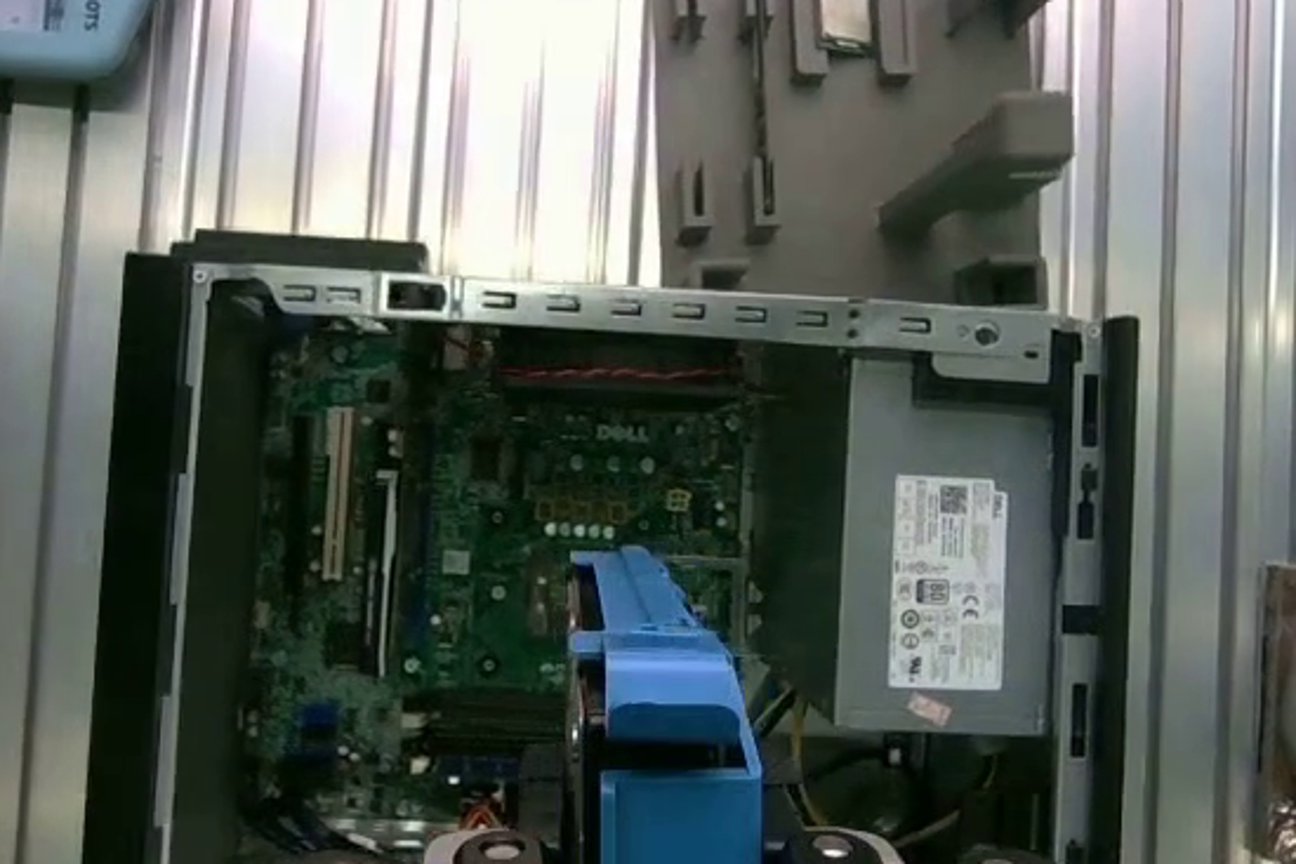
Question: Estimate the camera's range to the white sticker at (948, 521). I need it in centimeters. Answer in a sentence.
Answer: The white sticker at (948, 521) is at a depth of 34.4 centimeters.

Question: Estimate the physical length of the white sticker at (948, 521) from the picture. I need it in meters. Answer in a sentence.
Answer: Along its longest axis, the white sticker at (948, 521) measures 0.078 meters.

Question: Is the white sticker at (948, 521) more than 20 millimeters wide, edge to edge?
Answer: yes

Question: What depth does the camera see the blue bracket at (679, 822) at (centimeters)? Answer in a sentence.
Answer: In camera coordinates, the blue bracket at (679, 822) has a depth of 12.2 centimeters.

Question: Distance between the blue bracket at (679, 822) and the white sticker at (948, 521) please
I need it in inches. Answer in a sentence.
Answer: The estimated distance from the white sticker at (948, 521) to the blue bracket at (679, 822) is 10.0 inches.

